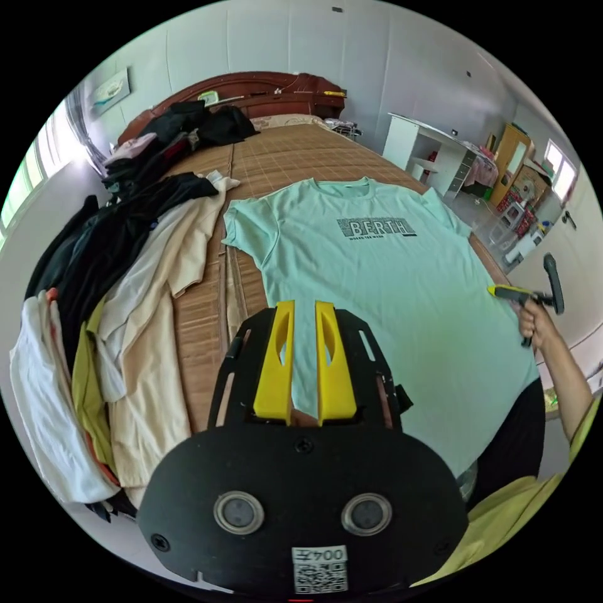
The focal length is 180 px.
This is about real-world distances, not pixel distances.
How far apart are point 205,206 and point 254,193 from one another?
0.138 m

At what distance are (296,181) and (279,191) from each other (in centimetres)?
9.0

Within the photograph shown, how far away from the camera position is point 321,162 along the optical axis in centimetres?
54.5

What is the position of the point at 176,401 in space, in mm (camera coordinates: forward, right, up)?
(187, -175, -129)

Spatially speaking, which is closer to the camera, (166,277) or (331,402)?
(331,402)

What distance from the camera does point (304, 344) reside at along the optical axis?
23.7 cm

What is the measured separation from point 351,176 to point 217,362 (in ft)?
2.093

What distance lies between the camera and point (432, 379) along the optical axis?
8.17 inches

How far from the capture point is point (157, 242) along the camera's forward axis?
268 millimetres

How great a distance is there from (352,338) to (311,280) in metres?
0.201

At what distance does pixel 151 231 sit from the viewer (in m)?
0.270

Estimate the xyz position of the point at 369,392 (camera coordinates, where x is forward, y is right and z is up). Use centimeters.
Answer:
(6.7, 2.8, -3.6)

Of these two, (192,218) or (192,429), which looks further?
(192,218)

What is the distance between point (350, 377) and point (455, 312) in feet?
1.063

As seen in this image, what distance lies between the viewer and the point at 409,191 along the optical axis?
1.441 feet

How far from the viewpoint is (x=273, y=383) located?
7.0 cm

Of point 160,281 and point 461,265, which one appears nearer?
point 160,281

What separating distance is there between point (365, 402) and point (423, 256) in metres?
0.380

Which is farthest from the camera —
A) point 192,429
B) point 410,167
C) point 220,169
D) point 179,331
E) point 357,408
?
point 410,167

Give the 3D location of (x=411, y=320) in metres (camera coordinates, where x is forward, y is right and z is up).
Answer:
(0.256, 0.173, -0.020)

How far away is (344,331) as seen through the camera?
96 millimetres

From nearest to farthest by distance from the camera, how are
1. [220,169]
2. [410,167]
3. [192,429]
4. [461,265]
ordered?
[192,429], [461,265], [220,169], [410,167]

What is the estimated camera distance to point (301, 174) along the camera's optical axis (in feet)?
1.585
